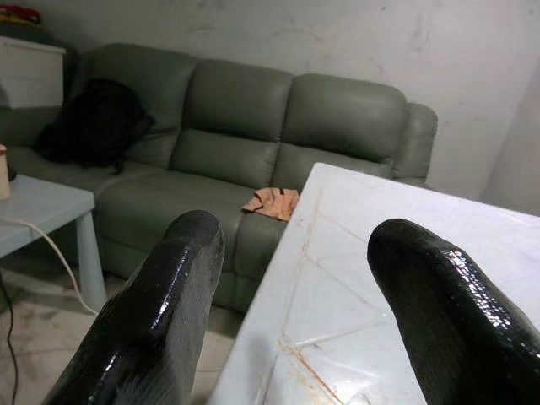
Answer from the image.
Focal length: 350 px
Operator: How much distance separates the camera from the orange cloth near (272, 203)?
Robot: Roughly 47.3 inches
Operator: which is nearer, the spot at (264, 371) or the spot at (415, 278)
Robot: The spot at (415, 278)
Operator: Quick one: how much further out is the spot at (363, 312) than the spot at (375, 272)?
Robot: Roughly 9.2 inches
Operator: Answer this for the image: the spot at (197, 326) closer to the camera than the spot at (217, 383)? Return a boolean.
Robot: True
Operator: Camera distance of the spot at (528, 260)?
Robot: Roughly 21.1 inches
Operator: If I drew a straight line from the orange cloth near (272, 203) to the spot at (528, 260), how long would it be?
Robot: Roughly 30.9 inches
